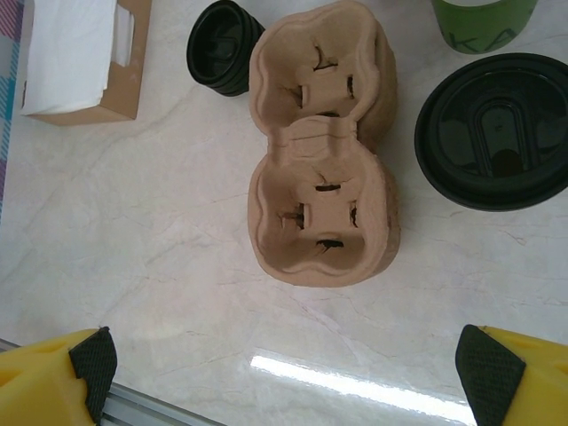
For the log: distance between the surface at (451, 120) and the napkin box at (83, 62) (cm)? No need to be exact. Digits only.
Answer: 49
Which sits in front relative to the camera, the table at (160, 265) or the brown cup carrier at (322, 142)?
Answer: brown cup carrier
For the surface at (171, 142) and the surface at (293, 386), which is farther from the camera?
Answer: surface at (171, 142)
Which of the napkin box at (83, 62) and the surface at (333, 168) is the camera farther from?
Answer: napkin box at (83, 62)
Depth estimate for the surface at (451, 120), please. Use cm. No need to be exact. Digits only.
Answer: 20
